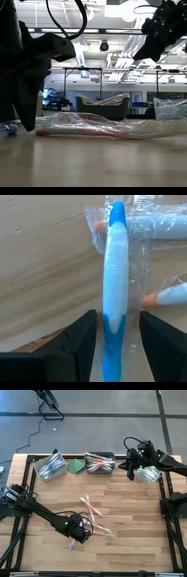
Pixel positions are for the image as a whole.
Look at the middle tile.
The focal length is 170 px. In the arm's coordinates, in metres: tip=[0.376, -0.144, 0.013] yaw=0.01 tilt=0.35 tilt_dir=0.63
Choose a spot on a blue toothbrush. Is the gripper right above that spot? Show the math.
Blue toothbrush: at (115, 273)
Where the gripper would land: (116, 319)
Gap right in the picture ≈ -0.007 m
Gap up in the picture ≈ 0.031 m
Picture right, in the arm's axes = (cos(yaw), sin(yaw)) = (cos(0.01), sin(0.01)) = (1.000, 0.010)
Picture up, in the arm's axes = (-sin(yaw), cos(yaw)) = (-0.010, 1.000)
Move = gap right × picture right + gap up × picture up = -0.007 × (1.000, 0.010) + 0.031 × (-0.010, 1.000) = (-0.007, 0.031) m
Goal = tip + move = (0.376, -0.144) + (-0.007, 0.031) = (0.369, -0.113) m
Length of the move = √((-0.007)² + 0.031²) = 0.032 m
Lined up (within 0.02 m)? 0.032 ≥ 0.02, so no
